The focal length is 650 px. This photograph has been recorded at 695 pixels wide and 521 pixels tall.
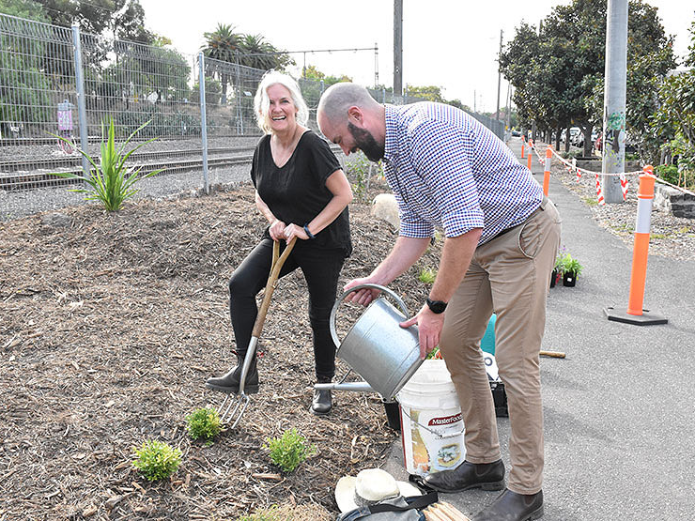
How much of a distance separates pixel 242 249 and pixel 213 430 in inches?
131

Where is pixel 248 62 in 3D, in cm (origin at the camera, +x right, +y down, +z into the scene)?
(-1003, -2007, 6621)

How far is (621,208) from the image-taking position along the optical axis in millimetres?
14130

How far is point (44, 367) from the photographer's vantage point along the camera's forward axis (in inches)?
158

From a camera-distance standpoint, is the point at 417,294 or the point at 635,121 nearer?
the point at 417,294

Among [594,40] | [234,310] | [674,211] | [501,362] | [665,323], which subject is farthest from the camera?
[594,40]

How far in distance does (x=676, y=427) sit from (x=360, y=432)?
1.92m

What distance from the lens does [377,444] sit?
3.65 m

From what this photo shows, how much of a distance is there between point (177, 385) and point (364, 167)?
364 inches

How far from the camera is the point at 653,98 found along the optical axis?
17172mm

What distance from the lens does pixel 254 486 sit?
3018 millimetres

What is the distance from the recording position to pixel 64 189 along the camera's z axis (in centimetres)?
804

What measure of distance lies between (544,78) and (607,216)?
17.6 m

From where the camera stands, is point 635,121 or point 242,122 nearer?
point 242,122

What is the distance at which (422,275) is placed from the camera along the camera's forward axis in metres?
6.71

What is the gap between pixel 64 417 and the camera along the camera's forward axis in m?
3.42

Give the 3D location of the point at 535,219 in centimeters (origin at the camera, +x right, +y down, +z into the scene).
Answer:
(82, -18, 284)

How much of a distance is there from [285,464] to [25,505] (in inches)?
44.2

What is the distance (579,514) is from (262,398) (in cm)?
191

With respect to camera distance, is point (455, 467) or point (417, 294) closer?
point (455, 467)

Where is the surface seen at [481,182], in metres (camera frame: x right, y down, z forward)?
(0.57, -0.33, 2.76)

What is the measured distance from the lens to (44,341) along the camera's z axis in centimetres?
441

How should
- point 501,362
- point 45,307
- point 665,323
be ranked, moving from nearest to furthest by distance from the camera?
point 501,362
point 45,307
point 665,323
